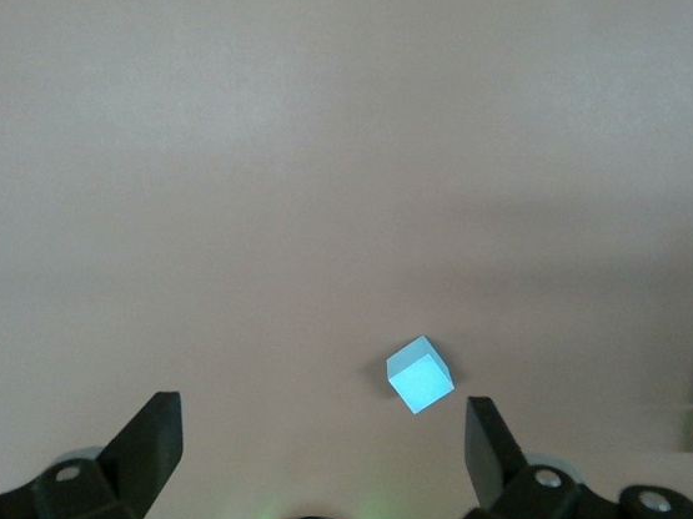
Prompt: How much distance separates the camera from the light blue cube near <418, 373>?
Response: About 60.0 centimeters

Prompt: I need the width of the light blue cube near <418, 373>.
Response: About 6.9 centimeters

